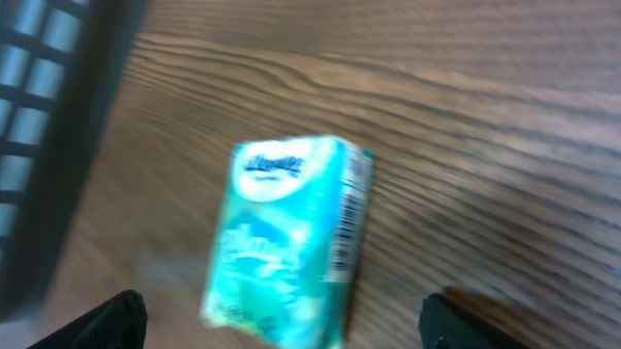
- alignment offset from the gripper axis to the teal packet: Right: 0 mm, up: 11 mm.
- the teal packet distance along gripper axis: 22 mm.
